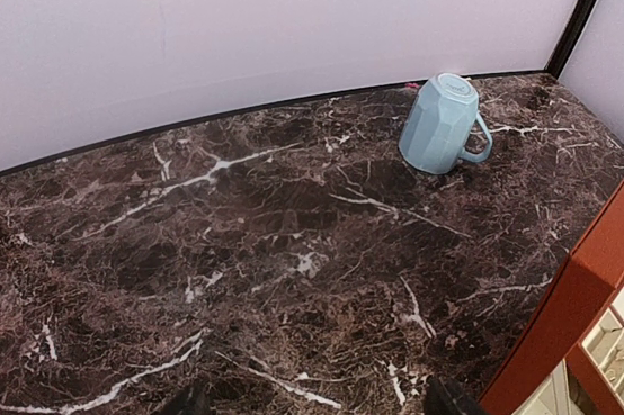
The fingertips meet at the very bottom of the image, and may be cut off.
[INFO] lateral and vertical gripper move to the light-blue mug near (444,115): 14.6 cm right and 0.6 cm up
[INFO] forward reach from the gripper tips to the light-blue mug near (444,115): 35.4 cm
